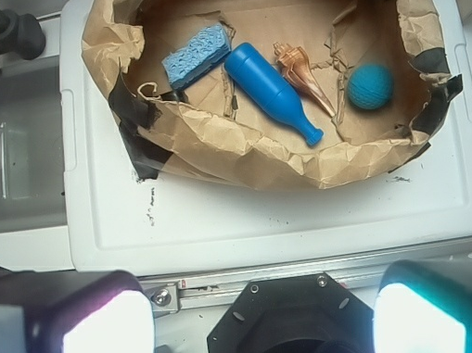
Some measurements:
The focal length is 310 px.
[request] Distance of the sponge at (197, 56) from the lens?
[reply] 10.8 in
